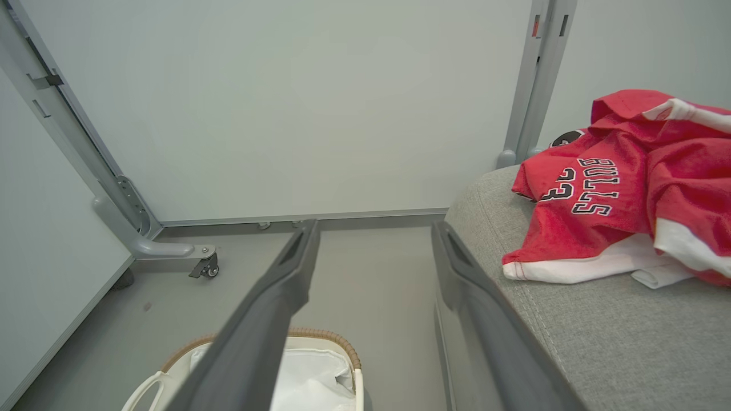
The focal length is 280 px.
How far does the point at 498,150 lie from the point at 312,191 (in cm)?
45.6

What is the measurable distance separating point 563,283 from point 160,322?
0.770m

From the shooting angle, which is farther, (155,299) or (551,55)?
(155,299)

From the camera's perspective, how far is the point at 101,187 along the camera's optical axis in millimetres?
617

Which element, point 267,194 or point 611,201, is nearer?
point 611,201

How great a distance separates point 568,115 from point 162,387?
2.852ft

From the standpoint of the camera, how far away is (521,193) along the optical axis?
0.967 ft

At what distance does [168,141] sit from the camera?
647 mm

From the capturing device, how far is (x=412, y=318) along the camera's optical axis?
571 millimetres

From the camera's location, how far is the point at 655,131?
8.19 inches

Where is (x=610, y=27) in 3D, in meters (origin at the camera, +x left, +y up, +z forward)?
(-0.443, 0.322, 0.479)

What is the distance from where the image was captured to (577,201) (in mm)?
225

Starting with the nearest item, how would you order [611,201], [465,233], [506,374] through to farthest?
1. [506,374]
2. [611,201]
3. [465,233]

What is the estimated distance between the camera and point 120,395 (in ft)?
1.635

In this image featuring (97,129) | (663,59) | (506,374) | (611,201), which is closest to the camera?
(506,374)

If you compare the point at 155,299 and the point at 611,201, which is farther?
the point at 155,299

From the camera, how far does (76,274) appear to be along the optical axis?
1.807 feet

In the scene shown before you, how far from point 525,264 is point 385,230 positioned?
0.562m

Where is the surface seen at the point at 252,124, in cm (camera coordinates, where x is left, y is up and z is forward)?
(25.0, 18.0, 61.8)

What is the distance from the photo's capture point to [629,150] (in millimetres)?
216

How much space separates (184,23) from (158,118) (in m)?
0.224

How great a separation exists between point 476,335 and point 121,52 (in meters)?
0.766

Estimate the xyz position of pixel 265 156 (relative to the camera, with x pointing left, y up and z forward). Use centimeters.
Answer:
(23.6, 11.6, 66.4)
